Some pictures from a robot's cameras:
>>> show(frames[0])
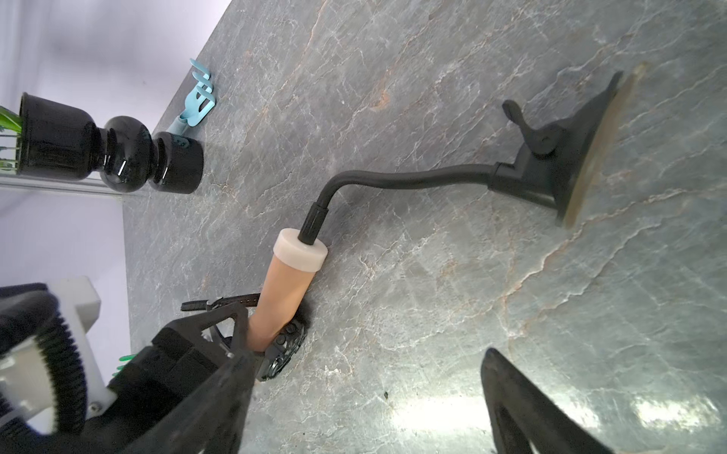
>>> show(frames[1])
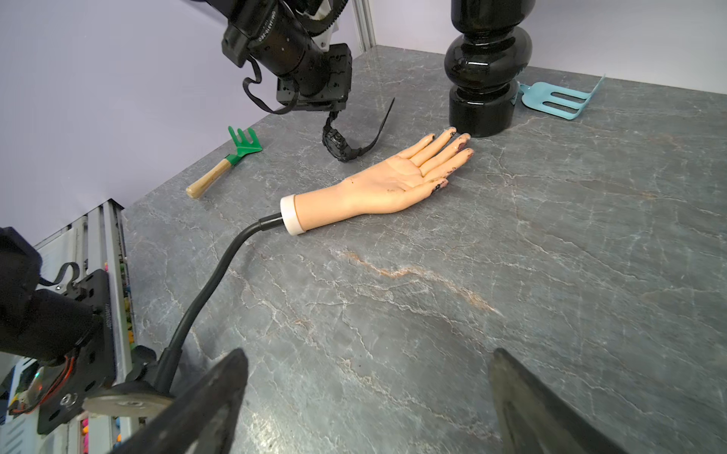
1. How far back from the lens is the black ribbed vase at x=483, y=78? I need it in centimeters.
~31.5 cm
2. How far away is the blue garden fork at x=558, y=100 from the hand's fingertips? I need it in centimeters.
~45.0 cm
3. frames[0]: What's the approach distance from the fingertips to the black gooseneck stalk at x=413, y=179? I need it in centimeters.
~12.7 cm
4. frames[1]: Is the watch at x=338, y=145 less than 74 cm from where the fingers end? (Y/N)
Y
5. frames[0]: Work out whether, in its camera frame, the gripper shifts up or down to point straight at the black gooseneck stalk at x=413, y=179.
up
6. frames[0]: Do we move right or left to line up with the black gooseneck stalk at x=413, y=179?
right
